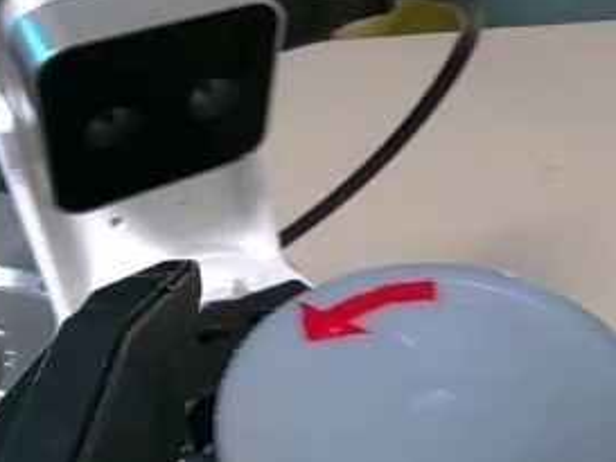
Input: Need to know the nearer one: the cap at 434,431 or the spot at 303,64.
Output: The cap at 434,431.
Input: please estimate depth for the spot at 7,116
Roughly is fine. Don't use digits.
Output: One hundred fifty-nine millimetres.
Input: The spot at 445,343 is how far from the camera? Roughly is fine. Don't use digits.
Output: One hundred seven millimetres.
Input: How far is the spot at 490,336 from me, looking through this camera? Roughly is fine. Don't use digits.
Output: One hundred seven millimetres.
Input: How much is the distance from the spot at 188,246 to the cap at 434,431? Roughly is fine. Don't use digits.
Output: One hundred seven millimetres.
